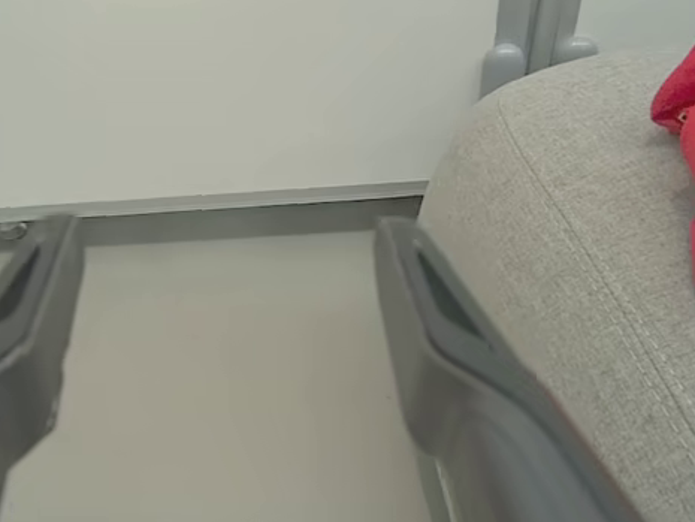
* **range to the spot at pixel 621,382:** 315 mm
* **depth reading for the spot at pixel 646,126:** 399 mm
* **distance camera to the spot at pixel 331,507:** 620 mm
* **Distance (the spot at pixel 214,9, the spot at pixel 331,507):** 453 mm
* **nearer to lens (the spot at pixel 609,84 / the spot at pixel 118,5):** the spot at pixel 609,84
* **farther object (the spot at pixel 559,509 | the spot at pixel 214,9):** the spot at pixel 214,9
